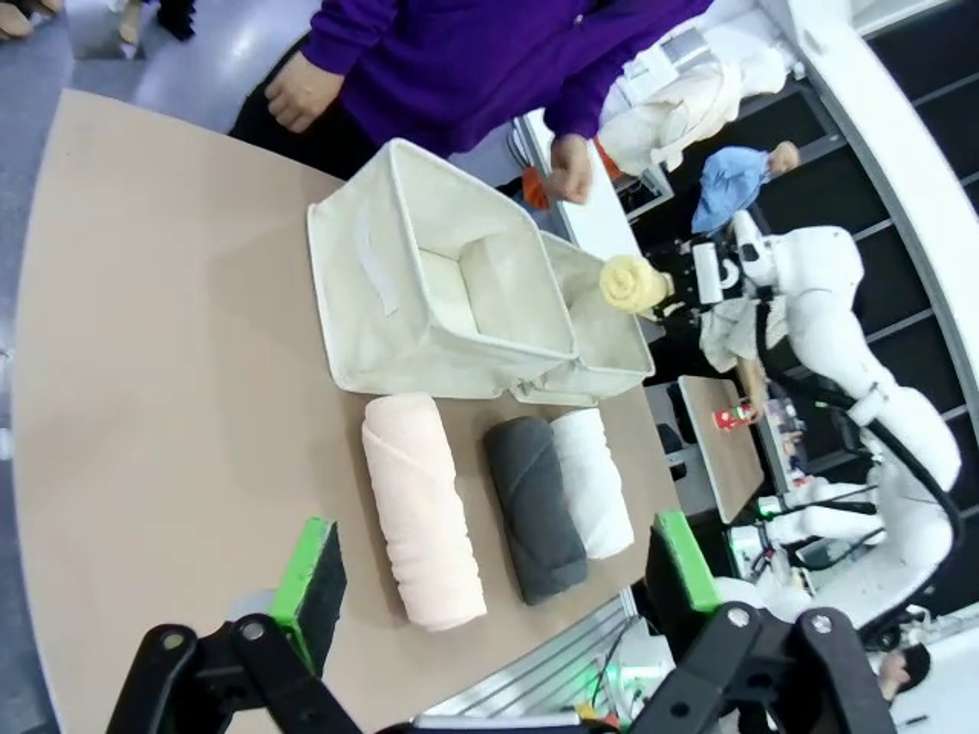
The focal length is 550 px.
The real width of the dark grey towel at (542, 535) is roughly 7.3 cm.
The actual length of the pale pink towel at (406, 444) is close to 21.5 cm.
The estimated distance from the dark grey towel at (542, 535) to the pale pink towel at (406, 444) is 21.5 cm.
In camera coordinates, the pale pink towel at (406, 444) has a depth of 48.7 cm.
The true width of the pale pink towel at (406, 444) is 7.5 cm.
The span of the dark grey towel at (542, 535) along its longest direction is 20.7 cm.
